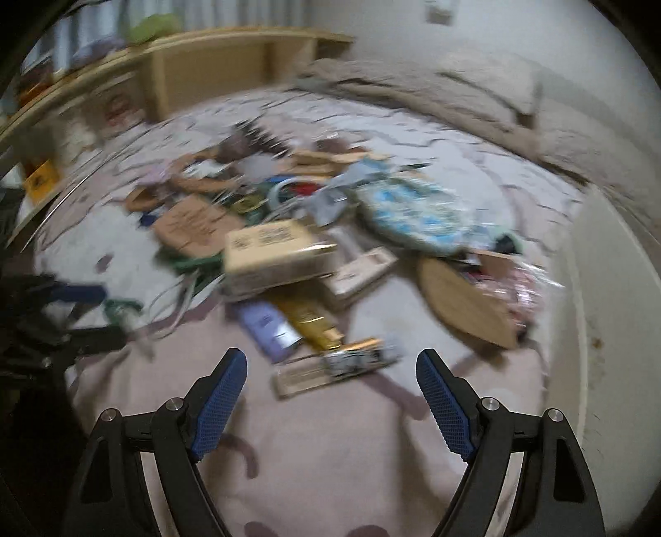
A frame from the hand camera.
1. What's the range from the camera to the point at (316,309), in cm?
17.4 centimetres
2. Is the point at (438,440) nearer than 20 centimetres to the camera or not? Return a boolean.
true
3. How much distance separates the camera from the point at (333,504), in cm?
9.4 centimetres
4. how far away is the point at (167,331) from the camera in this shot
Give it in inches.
6.1 inches
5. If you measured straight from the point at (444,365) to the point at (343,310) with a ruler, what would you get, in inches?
3.8 inches
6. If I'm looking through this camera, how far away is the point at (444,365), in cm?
9.6 centimetres
